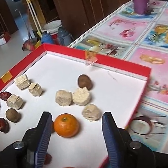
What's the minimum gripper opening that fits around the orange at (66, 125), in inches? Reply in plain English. Close to 1.3 inches.
